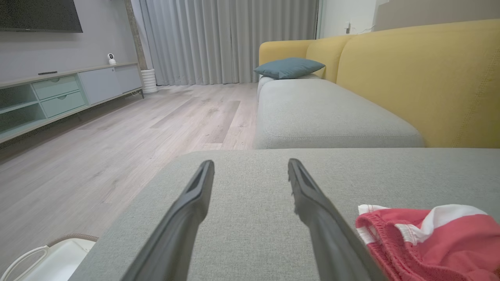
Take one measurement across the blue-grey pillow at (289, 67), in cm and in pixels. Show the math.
Physical size ≈ 62.6 cm
Opposite edges: (255, 72), (323, 64)
Size in pixels = √((323 − 255)² + (72 − 64)²) = 68 px
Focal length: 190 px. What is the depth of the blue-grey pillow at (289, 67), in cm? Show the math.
Distance from the camera = focal length × physical size / size in pixels = 190 × 62.6 / 68 = 174.9 cm
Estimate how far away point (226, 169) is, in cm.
40.5
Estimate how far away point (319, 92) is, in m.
1.03
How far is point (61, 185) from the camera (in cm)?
98.5
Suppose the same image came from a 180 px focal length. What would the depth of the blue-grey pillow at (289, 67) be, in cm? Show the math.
Distance from the camera = focal length × physical size / size in pixels = 180 × 62.6 / 68 = 165.7 cm
